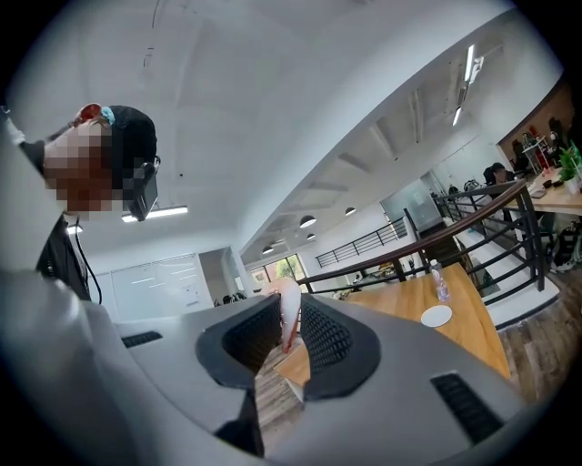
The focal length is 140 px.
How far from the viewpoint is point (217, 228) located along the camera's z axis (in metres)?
2.898

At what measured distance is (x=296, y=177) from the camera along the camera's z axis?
138.6 cm

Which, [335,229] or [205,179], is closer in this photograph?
[205,179]

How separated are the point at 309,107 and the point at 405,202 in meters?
5.859

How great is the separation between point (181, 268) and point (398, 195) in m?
7.551

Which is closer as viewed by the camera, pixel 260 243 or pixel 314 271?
pixel 260 243

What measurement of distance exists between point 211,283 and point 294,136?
199.16 inches

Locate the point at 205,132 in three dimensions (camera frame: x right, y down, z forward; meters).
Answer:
(-1.232, -1.412, 1.507)

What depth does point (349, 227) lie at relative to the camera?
6219mm

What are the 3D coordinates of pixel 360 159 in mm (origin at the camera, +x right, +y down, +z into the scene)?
(2192, -2330, 3872)

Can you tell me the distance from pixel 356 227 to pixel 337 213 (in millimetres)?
1108

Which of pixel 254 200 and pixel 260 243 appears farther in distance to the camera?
pixel 260 243

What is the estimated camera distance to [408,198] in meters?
4.655

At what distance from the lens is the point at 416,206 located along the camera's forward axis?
4.495 m

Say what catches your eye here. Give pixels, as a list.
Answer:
- clear bottle [441,280]
- black railing [427,245]
- pale pink shrimp [287,313]
- small white plate [437,315]

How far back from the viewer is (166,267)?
2.058 metres

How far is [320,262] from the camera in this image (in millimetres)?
7676

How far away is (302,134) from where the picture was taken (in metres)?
1.242
